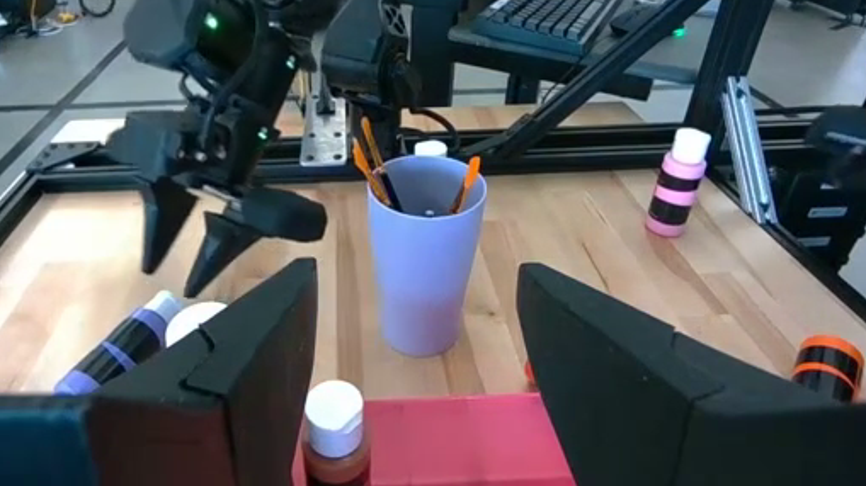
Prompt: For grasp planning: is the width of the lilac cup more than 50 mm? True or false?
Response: True.

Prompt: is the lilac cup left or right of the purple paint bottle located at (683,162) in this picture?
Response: left

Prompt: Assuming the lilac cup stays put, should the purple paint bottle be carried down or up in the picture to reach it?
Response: down

